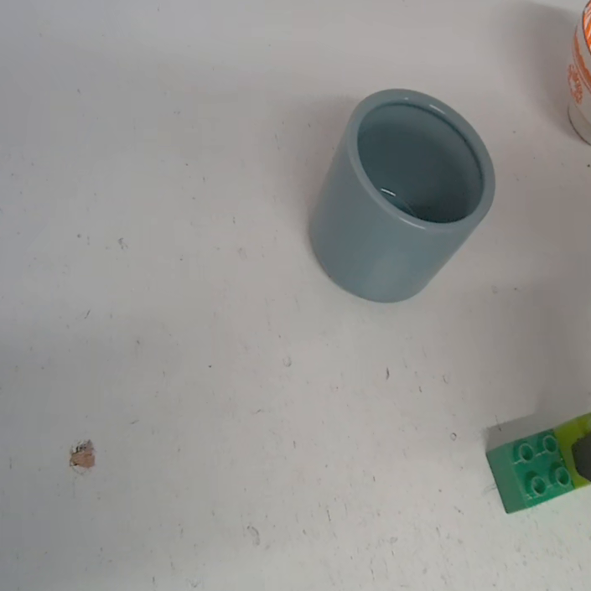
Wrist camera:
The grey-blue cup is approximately 3 inches in width.
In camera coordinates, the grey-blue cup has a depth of 10 inches.
